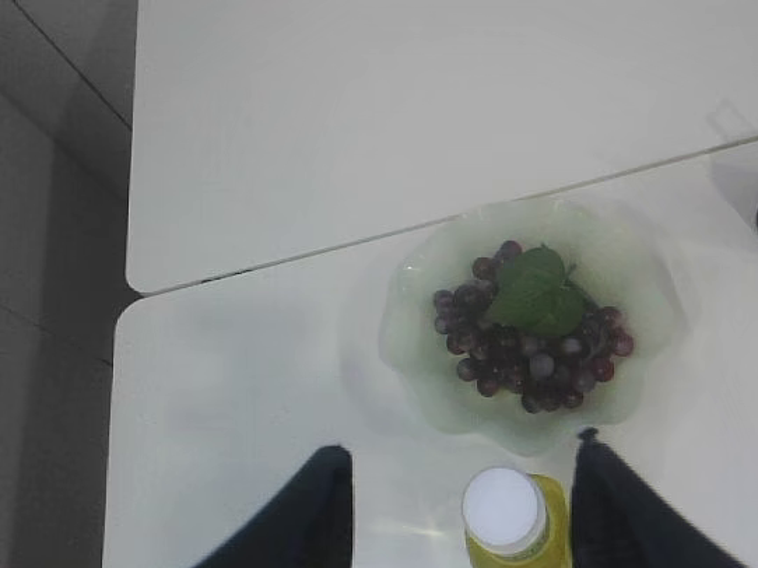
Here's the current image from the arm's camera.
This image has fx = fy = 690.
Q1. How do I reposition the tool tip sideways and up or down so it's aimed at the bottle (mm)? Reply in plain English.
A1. Needs 29 millimeters right and 135 millimeters down to point at the bottle.

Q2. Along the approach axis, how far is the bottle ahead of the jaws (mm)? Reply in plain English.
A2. Around 176 millimeters to go.

